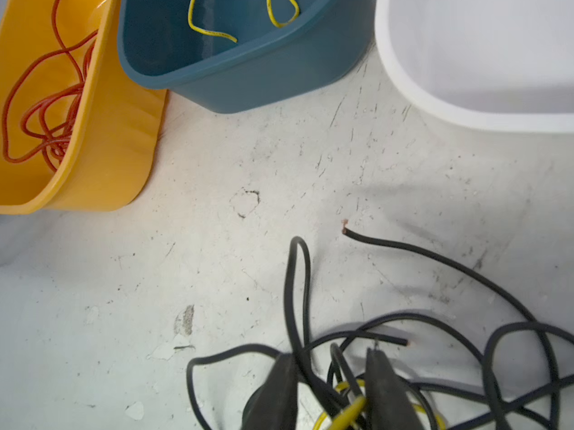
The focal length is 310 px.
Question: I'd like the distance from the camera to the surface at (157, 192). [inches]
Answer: Roughly 10.4 in

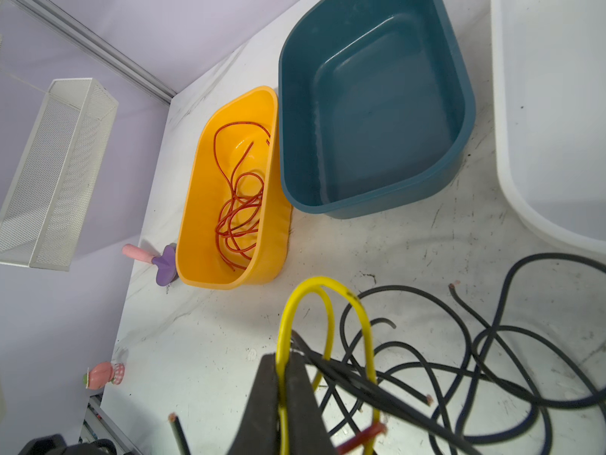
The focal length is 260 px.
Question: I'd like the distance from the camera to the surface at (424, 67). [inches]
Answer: Roughly 10.7 in

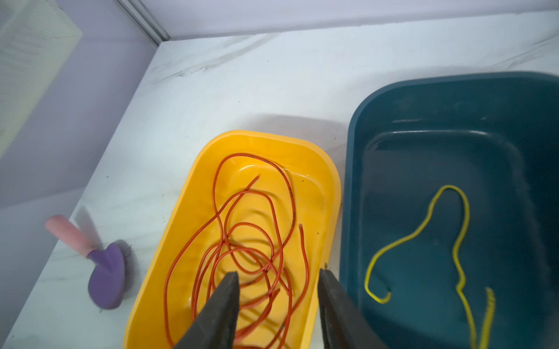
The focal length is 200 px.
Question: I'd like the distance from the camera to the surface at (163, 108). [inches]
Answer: Roughly 15.1 in

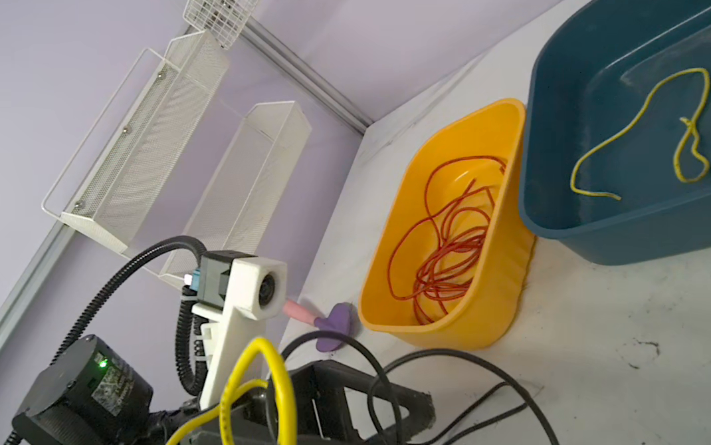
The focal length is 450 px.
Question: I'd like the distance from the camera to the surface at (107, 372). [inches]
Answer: Roughly 9.5 in

